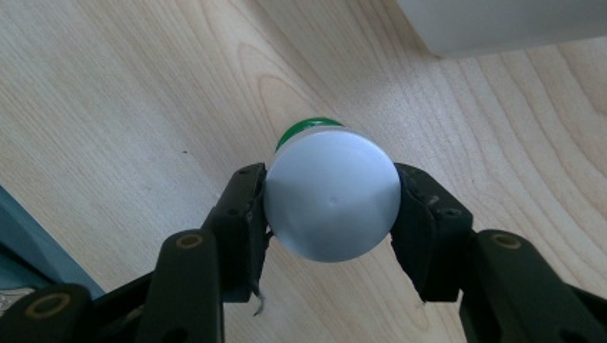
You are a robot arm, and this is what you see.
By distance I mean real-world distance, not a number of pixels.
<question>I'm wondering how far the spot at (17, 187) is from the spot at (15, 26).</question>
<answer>About 0.068 m.</answer>
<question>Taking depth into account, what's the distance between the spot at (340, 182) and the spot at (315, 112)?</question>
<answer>About 0.060 m.</answer>
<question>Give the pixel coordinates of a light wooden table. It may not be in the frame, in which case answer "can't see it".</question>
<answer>(129, 113)</answer>
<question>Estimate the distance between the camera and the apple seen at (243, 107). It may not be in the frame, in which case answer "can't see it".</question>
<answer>can't see it</answer>
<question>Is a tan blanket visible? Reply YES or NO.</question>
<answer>NO.</answer>
